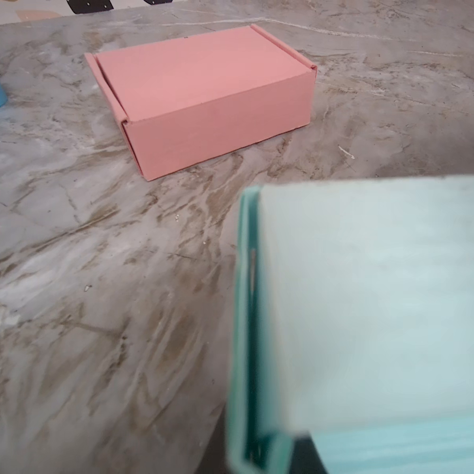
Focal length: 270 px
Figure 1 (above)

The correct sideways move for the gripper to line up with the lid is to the left.
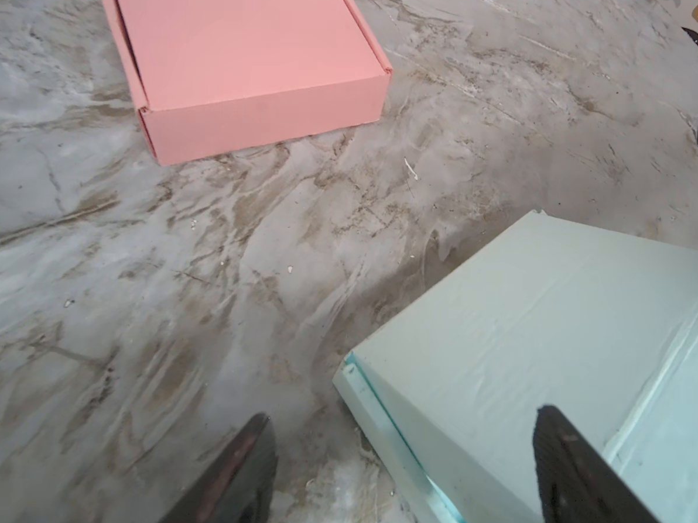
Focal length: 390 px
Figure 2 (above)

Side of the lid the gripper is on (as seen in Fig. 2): left
